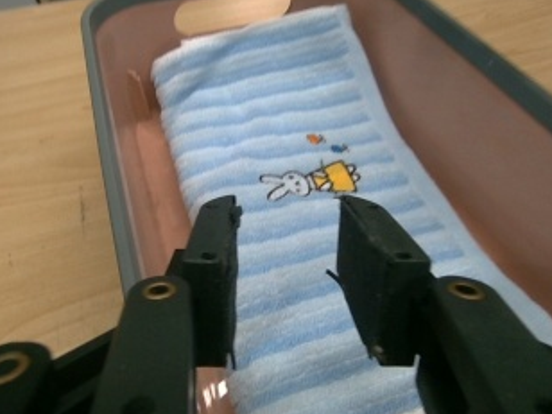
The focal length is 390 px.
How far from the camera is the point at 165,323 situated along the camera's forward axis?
6.1 centimetres

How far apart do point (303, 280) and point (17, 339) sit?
0.499 feet

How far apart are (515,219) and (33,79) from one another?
0.362 meters

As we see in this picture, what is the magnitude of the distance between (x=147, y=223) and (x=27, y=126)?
0.491 feet

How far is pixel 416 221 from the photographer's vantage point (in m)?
0.234

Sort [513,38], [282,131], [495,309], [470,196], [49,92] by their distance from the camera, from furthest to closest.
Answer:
[513,38] > [49,92] > [282,131] > [470,196] > [495,309]

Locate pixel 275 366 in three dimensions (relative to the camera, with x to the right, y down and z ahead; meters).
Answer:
(-0.001, 0.069, 0.168)

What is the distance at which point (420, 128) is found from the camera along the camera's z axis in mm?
259

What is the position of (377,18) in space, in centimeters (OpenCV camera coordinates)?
(6.9, -12.9, 27.0)

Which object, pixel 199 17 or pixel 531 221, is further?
pixel 199 17

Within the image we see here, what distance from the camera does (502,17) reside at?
0.405 m

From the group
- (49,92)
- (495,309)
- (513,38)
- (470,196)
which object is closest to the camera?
(495,309)

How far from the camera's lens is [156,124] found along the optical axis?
28.1 cm

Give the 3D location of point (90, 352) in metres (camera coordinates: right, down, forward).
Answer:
(-0.032, 0.025, 0.065)

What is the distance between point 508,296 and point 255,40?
0.219 meters

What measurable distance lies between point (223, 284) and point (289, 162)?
0.171 m

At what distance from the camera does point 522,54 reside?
1.199 ft

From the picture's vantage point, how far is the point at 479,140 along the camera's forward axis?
0.220 metres

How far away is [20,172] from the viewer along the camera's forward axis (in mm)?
253

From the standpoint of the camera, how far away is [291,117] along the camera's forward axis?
262mm

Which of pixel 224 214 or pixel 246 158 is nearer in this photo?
pixel 224 214
